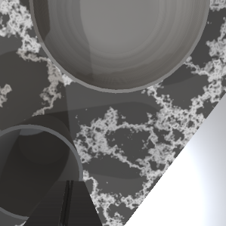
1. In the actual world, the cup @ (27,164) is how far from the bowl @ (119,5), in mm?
182
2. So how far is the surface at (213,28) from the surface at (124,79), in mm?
104
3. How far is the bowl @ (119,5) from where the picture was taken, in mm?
243
